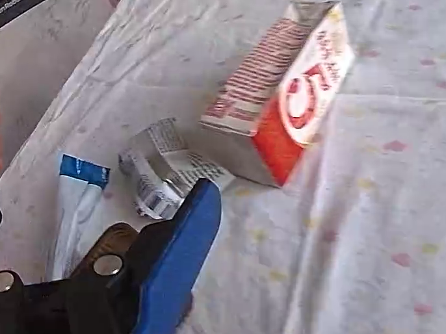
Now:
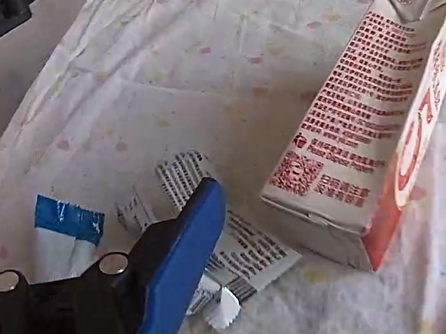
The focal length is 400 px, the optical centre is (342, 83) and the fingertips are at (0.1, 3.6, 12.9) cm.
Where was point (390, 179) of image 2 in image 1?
[275, 109]
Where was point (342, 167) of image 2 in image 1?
[246, 103]
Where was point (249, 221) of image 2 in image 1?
[201, 155]
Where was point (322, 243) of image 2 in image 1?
[248, 170]
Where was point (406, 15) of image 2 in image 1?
[305, 16]
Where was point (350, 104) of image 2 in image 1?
[257, 70]
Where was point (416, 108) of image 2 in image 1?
[299, 72]
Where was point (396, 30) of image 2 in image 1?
[296, 26]
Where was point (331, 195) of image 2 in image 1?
[237, 118]
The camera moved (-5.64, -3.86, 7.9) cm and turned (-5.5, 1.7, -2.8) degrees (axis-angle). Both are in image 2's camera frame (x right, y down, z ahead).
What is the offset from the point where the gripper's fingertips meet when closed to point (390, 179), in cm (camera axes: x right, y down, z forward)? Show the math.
Match in image 1: (275, 109)
Lens distortion: small
With the camera's turn undone = (275, 109) rotated by (5.5, -1.7, 2.8) degrees = (263, 67)
Parallax in x = 263 - 390 = -127 px
Pixels from centre = 263 - 342 = -79 px
Depth = (focal length * move right - pixels from centre * move ahead) / parallax = (400 * (-5.64) - (-79) * 7.9) / (-127) = (-2256 - (-624.1)) / (-127) = -1631.9 / (-127) = 12.8 cm
Right of the camera = (x - centre x) * depth / focal length = (390 - 342) * 12.8 / 400 = 1.5 cm
Down from the camera = (y - centre y) * depth / focal length = (179 - 83) * 12.8 / 400 = 3.1 cm
Offset = (right, down, depth) - fingertips = (1.5, 3.1, 12.8) - (0.1, 3.6, 12.9) = (1.4, -0.5, -0.1) cm
Would closing now pinch that exact spot? yes
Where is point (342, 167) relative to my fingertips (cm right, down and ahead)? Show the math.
Match in image 1: (246, 103)
Lens distortion: small
With the camera's turn undone = (246, 103) rotated by (5.5, -1.7, 2.8) degrees = (233, 60)
Parallax in x = 233 - 342 = -109 px
Pixels from centre = 233 - 342 = -109 px
Depth = (focal length * move right - pixels from centre * move ahead) / parallax = (400 * (-5.64) - (-109) * 7.9) / (-109) = (-2256 - (-861.1)) / (-109) = -1394.9 / (-109) = 12.8 cm
Right of the camera = (x - centre x) * depth / focal length = (342 - 342) * 12.8 / 400 = 0.0 cm
Down from the camera = (y - centre y) * depth / focal length = (167 - 83) * 12.8 / 400 = 2.7 cm
Offset = (right, down, depth) - fingertips = (0.0, 2.7, 12.8) - (0.1, 3.6, 12.9) = (-0.1, -0.9, -0.1) cm
Would closing now pinch that exact spot? yes
